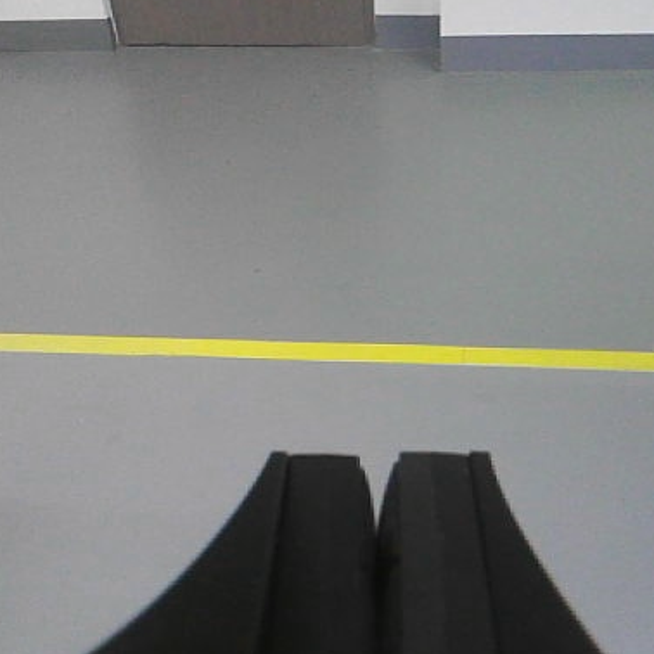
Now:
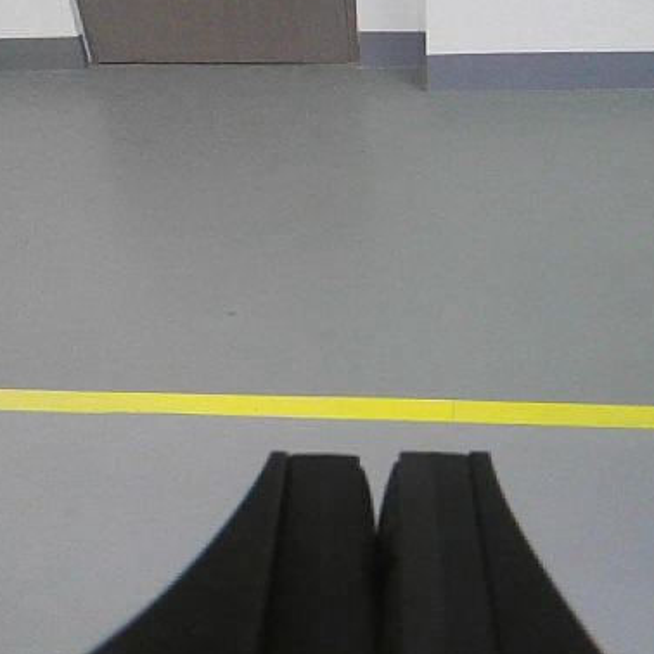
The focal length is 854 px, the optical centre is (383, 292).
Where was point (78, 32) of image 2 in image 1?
[107, 15]
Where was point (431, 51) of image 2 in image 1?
[445, 33]
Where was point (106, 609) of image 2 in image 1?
[148, 519]
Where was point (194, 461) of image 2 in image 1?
[225, 396]
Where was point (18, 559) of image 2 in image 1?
[67, 477]
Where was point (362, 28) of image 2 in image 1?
[379, 12]
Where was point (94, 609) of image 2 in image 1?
[137, 519]
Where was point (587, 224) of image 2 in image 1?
[592, 192]
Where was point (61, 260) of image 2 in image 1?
[96, 223]
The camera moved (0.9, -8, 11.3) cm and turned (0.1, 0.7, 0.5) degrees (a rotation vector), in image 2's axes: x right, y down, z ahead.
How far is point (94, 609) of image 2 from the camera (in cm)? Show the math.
Match in image 1: (137, 519)
Lens distortion: small
Without the rotation = (137, 519) rotated by (-0.1, -0.7, -0.5) degrees = (128, 524)
Shift in y = 524 - 609 = -85 px
Pixels from centre = 524 - 292 = 232 px
Depth = (focal length * move down - pixels from centre * move ahead) / shift = (854 * (-8) - 232 * 11.3) / (-85) = (-6832 - 2621.6) / (-85) = -9453.6 / (-85) = 111.2 cm
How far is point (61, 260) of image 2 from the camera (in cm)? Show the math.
Match in image 1: (96, 223)
Lens distortion: small
Without the rotation = (96, 223) rotated by (-0.1, -0.7, -0.5) degrees = (84, 227)
Shift in y = 227 - 260 = -33 px
Pixels from centre = 227 - 292 = -65 px
Depth = (focal length * move down - pixels from centre * move ahead) / shift = (854 * (-8) - (-65) * 11.3) / (-33) = (-6832 - (-734.5)) / (-33) = -6097.5 / (-33) = 184.8 cm
